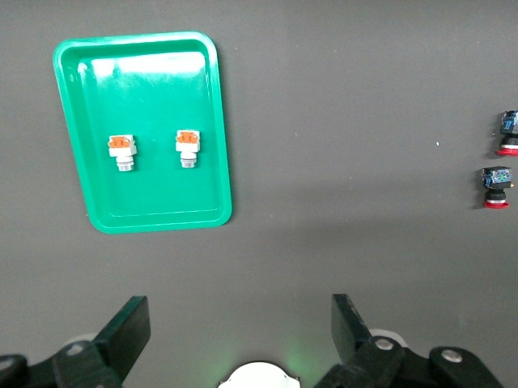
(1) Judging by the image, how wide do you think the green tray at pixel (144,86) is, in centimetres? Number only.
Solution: 26.1
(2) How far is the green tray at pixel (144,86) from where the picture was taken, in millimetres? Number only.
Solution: 535
